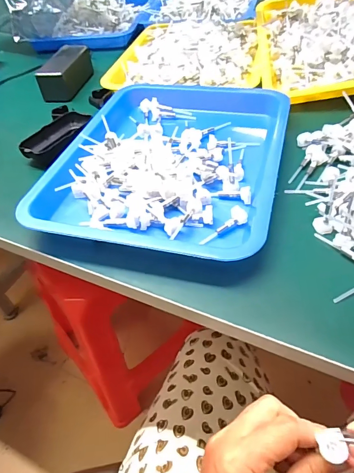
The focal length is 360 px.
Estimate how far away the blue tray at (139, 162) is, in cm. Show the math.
Edge pixels: (19, 202), (273, 200)
Real size ≈ 32.0 cm
Apparent size = sqrt((273 - 19)^2 + (202 - 200)^2) = 254 px
Depth = focal length * real size / apparent size = 360 * 32.0 / 254 = 45.4 cm
